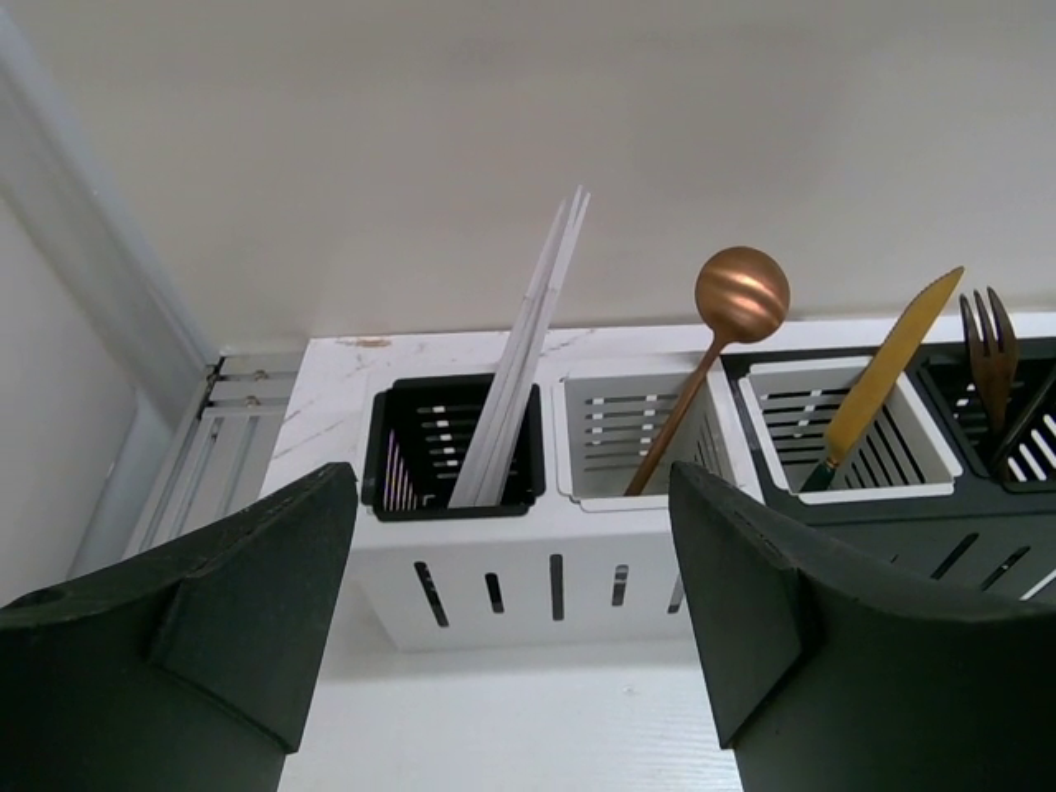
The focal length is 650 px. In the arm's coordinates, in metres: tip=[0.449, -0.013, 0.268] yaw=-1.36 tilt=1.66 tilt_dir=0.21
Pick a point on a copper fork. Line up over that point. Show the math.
Copper fork: at (992, 342)
Going straight down, the gripper lands at: (542, 777)
Error right in the picture: about 0.234 m
Error up in the picture: about 0.155 m
Picture right, in the arm's axes = (cos(yaw), sin(yaw)) = (cos(-1.36), sin(-1.36)) = (0.209, -0.978)
Picture up, in the arm's axes = (-sin(yaw), cos(yaw)) = (0.978, 0.209)
Move = error right * picture right + error up * picture up = 0.234 * (0.209, -0.978) + 0.155 * (0.978, 0.209) = (0.200, -0.196) m
New position = tip + move = (0.449, -0.013) + (0.200, -0.196) = (0.649, -0.209) m
Length of the move = sqrt(0.200^2 + (-0.196)^2) = 0.280 m
Lined up to begin with (within 0.02 m)? 0.280 >= 0.02, so no
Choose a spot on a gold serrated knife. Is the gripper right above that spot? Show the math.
Gold serrated knife: at (867, 396)
Going straight down, the gripper lands at: (542, 777)
Error right in the picture: about 0.172 m
Error up in the picture: about 0.138 m
Picture right, in the arm's axes = (cos(yaw), sin(yaw)) = (cos(-1.36), sin(-1.36)) = (0.209, -0.978)
Picture up, in the arm's axes = (-sin(yaw), cos(yaw)) = (0.978, 0.209)
Move = error right * picture right + error up * picture up = 0.172 * (0.209, -0.978) + 0.138 * (0.978, 0.209) = (0.171, -0.139) m
New position = tip + move = (0.449, -0.013) + (0.171, -0.139) = (0.620, -0.152) m
Length of the move = sqrt(0.171^2 + (-0.139)^2) = 0.220 m
Lined up (within 0.02 m)? 0.220 >= 0.02, so no
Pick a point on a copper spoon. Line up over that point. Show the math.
Copper spoon: at (743, 287)
Going straight down, the gripper lands at: (542, 777)
Error right in the picture: about 0.107 m
Error up in the picture: about 0.170 m
Picture right, in the arm's axes = (cos(yaw), sin(yaw)) = (cos(-1.36), sin(-1.36)) = (0.209, -0.978)
Picture up, in the arm's axes = (-sin(yaw), cos(yaw)) = (0.978, 0.209)
Move = error right * picture right + error up * picture up = 0.107 * (0.209, -0.978) + 0.170 * (0.978, 0.209) = (0.189, -0.069) m
New position = tip + move = (0.449, -0.013) + (0.189, -0.069) = (0.638, -0.082) m
Length of the move = sqrt(0.189^2 + (-0.069)^2) = 0.201 m
Lined up to begin with (within 0.02 m)? 0.201 >= 0.02, so no
